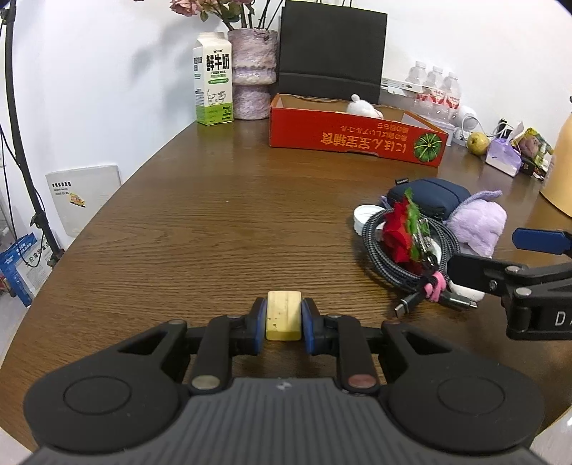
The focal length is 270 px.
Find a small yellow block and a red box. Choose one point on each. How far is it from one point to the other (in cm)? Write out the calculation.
Small yellow block: pixel (285, 304), depth ≈ 14.9 cm
Red box: pixel (300, 121), depth ≈ 40.6 cm
Gap in the image plane ≈ 22.9 cm
Depth gap = 40.6 - 14.9 = 25.7 cm
Total distance = sqrt(gap in the image plane^2 + depth gap^2) = sqrt(22.9^2 + 25.7^2) = 34.4 cm
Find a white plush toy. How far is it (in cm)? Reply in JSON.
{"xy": [358, 107], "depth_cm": 39.2}
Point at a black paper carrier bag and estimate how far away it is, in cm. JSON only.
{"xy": [332, 47], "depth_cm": 50.9}
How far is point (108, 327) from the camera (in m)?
0.147
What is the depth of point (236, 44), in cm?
49.6
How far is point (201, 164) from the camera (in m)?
0.373
